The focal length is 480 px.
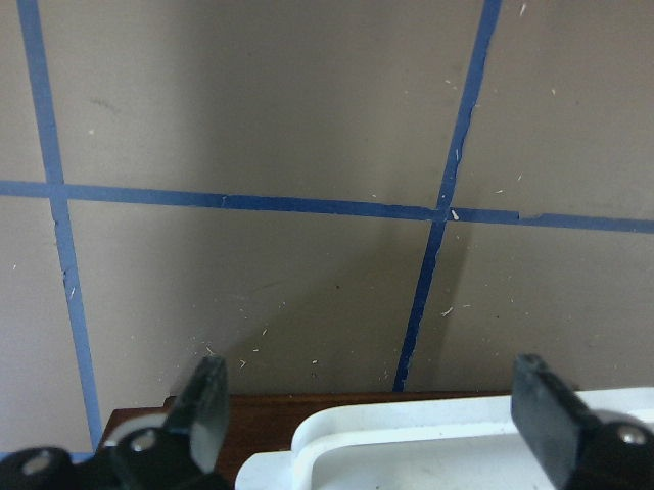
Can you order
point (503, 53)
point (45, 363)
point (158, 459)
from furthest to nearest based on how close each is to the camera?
point (45, 363), point (503, 53), point (158, 459)

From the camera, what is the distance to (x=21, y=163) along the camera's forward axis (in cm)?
27.6

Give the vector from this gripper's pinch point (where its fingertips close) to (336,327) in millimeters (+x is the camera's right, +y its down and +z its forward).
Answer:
(-10, 23, 194)

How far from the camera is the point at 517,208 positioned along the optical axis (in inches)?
12.64

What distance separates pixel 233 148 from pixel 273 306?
0.383 ft

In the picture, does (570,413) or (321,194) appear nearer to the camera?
(570,413)

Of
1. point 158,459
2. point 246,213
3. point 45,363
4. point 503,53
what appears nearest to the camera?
point 158,459

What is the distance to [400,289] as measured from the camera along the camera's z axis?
0.342m

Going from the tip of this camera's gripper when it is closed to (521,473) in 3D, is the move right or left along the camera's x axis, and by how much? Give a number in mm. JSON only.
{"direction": "right", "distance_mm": 69}

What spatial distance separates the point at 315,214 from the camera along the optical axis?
1.013 ft

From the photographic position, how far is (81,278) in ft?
1.031

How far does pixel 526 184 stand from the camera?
12.33 inches

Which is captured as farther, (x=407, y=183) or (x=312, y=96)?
(x=407, y=183)

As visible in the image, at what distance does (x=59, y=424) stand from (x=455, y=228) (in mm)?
337

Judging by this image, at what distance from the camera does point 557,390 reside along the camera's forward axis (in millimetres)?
117

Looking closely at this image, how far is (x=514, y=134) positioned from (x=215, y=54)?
0.602 ft

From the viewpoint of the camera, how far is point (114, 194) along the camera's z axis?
0.290 m

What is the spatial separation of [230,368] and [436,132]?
0.226m

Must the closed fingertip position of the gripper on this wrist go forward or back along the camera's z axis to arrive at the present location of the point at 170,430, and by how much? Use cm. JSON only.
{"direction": "back", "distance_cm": 5.3}

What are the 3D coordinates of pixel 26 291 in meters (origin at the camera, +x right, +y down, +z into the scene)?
(-0.204, 0.031, 0.315)

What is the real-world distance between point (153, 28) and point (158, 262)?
143 mm

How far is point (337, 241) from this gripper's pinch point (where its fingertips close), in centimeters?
16.5

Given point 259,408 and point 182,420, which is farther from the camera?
point 259,408

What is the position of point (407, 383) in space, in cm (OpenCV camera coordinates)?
(5.8, 11.3, 38.7)

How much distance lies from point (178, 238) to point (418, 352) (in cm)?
19.9

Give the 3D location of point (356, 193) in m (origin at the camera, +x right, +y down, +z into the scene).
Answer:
(0.013, -0.032, 0.304)

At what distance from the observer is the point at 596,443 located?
9.3 centimetres
